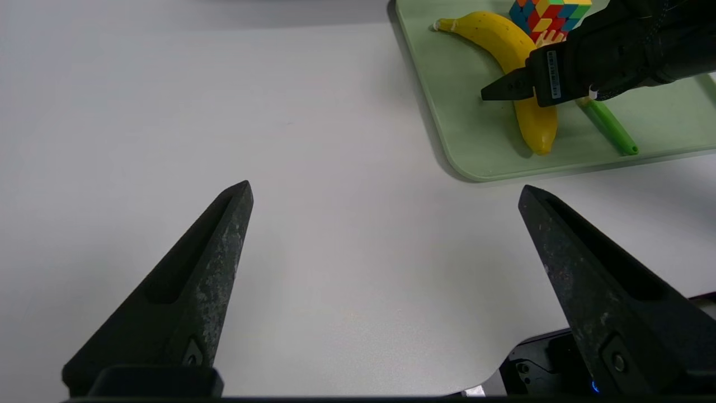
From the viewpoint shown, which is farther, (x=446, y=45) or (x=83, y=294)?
(x=446, y=45)

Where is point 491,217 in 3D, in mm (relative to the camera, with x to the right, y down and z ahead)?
(126, 13, 339)

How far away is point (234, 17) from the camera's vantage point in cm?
39.5

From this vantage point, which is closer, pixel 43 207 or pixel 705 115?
pixel 43 207

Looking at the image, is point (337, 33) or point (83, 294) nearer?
point (83, 294)

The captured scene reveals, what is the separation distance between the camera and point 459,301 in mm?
304

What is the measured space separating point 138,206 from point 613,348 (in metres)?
0.327

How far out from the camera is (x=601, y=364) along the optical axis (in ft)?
0.275

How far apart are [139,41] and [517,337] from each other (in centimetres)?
45.7

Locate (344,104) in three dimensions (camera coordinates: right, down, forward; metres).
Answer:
(-0.013, -0.101, 0.368)

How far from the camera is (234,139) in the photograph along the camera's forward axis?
1.102 feet

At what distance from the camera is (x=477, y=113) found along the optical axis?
15.15 inches

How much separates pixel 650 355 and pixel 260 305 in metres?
0.256

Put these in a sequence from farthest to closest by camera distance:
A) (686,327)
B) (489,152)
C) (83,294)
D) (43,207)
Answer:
1. (489,152)
2. (43,207)
3. (83,294)
4. (686,327)

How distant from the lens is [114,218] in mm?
293

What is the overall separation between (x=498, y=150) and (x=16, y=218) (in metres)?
0.429

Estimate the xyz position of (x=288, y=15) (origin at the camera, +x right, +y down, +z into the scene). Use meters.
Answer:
(-0.078, -0.214, 0.407)

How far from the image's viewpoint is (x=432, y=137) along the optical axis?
1.203 feet

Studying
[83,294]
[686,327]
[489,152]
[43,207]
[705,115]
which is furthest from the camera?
[705,115]

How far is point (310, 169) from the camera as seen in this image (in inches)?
13.14

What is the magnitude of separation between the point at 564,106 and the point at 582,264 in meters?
0.386

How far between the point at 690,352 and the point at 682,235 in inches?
15.73

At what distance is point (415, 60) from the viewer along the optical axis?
1.283 feet
